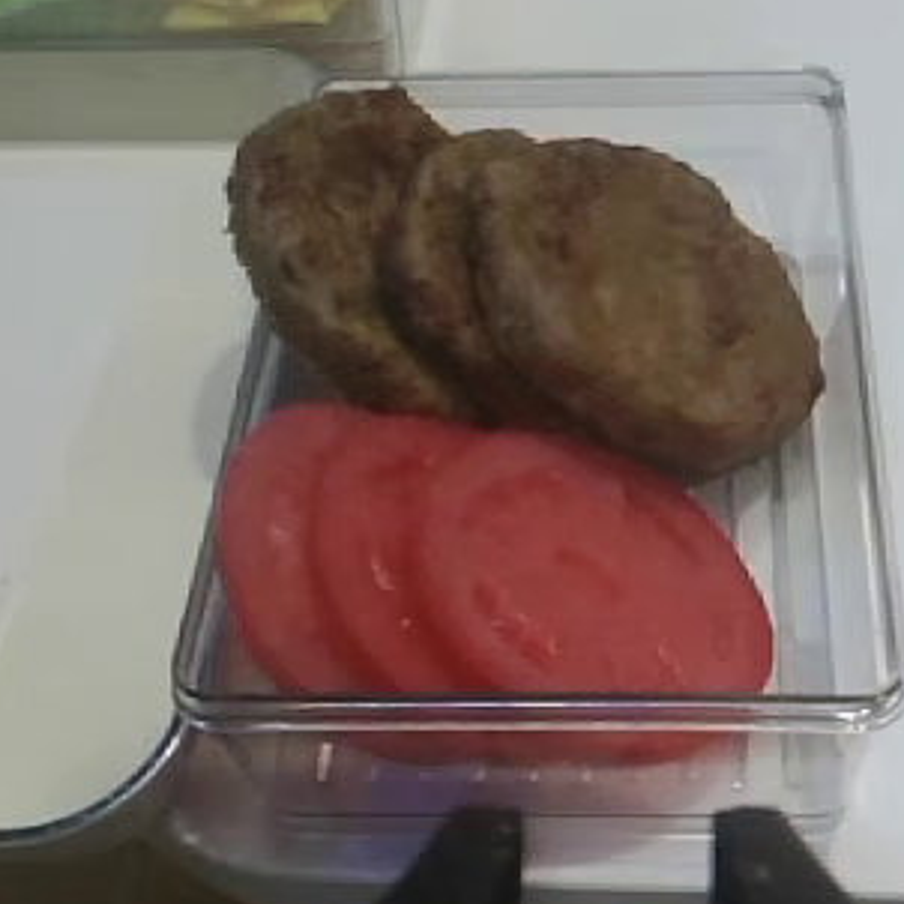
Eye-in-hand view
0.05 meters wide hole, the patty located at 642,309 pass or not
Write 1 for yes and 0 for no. 0
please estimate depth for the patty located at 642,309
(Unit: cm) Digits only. 32.1
